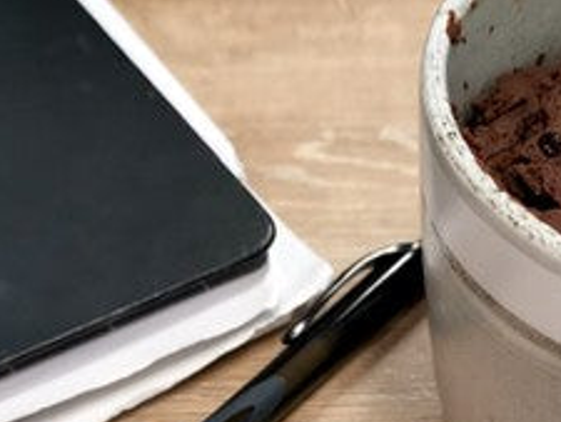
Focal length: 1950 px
- At what distance from the camera does the pen clip seen at column 340, row 293 appear? A rough figure will do.
- The pen clip seen at column 340, row 293 sits about 13 inches away.
